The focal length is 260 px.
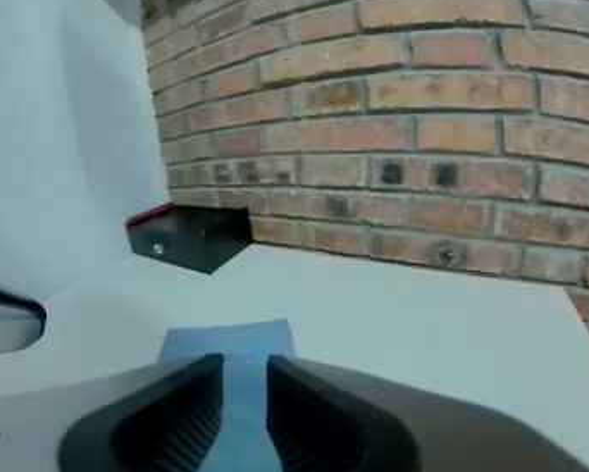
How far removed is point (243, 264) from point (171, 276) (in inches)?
5.18

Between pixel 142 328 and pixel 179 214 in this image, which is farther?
pixel 179 214

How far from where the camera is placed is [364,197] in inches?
16.41

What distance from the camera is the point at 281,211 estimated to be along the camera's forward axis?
48.7 cm

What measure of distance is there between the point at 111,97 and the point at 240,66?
0.972 ft

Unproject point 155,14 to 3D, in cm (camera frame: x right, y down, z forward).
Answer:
(-29.0, -50.8, 42.5)

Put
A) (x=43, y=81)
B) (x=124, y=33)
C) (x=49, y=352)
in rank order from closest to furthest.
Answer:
(x=49, y=352) → (x=43, y=81) → (x=124, y=33)

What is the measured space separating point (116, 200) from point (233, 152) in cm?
28.2

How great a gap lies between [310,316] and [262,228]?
24.2cm

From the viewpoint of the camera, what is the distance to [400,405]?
0.234ft

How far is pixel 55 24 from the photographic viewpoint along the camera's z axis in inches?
11.45

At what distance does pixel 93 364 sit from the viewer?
231 mm

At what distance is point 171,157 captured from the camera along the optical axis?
21.81 inches

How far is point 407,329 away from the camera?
0.952 feet

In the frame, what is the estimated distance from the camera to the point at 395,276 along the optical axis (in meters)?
0.397

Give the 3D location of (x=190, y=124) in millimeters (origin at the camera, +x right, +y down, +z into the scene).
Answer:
(-217, -240, 500)

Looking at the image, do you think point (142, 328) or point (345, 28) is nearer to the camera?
point (142, 328)

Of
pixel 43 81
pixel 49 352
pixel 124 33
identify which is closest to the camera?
pixel 49 352

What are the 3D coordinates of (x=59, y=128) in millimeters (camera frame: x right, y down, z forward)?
(-438, -210, 350)

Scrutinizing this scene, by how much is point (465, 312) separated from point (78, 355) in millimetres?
489

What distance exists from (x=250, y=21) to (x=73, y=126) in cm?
39.4

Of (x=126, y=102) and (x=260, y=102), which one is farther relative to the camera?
(x=126, y=102)

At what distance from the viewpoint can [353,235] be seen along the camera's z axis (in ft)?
1.466
